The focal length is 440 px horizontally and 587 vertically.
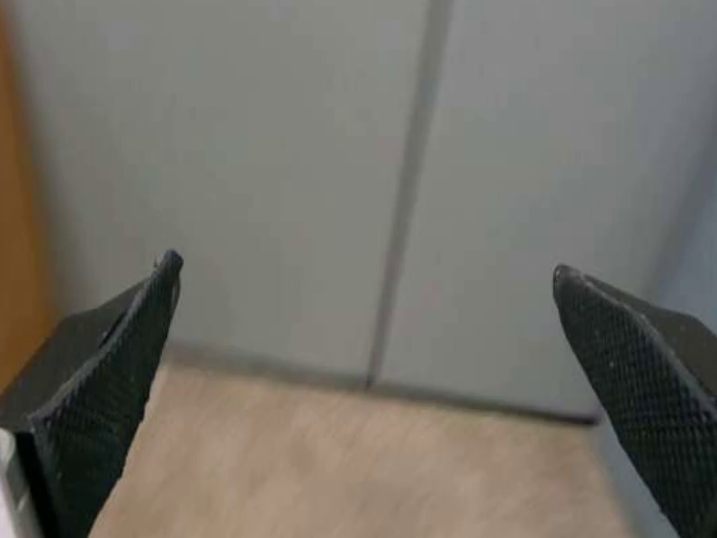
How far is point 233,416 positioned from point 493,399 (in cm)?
43.1

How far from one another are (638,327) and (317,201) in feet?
1.81

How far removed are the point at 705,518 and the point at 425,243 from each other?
0.57 metres

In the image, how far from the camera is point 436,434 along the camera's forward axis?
69.2 centimetres

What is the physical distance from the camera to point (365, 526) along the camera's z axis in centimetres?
55.7

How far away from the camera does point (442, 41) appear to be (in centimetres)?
54.4

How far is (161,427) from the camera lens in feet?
1.96

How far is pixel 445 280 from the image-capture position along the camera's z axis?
2.196 ft

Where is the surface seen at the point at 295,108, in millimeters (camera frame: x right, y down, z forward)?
(-84, -157, 574)

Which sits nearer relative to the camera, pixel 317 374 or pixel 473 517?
pixel 473 517

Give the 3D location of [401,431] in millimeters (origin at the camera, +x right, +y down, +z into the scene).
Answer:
(66, 192, 684)

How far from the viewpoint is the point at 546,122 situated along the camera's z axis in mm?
575

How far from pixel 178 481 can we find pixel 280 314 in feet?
0.80

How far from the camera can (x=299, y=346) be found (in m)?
0.73

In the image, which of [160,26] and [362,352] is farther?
[362,352]

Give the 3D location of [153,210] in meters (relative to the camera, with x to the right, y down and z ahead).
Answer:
(-0.305, -0.064, 0.632)

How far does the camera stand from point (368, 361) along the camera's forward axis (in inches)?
28.91

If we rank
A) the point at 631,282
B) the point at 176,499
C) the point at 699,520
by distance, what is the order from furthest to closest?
the point at 631,282 > the point at 176,499 > the point at 699,520

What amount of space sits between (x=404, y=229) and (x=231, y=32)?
0.991 ft

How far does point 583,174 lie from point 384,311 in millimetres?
312

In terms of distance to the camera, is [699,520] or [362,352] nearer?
[699,520]

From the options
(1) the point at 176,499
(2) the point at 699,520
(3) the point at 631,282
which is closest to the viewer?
(2) the point at 699,520

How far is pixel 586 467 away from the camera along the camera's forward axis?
27.54 inches
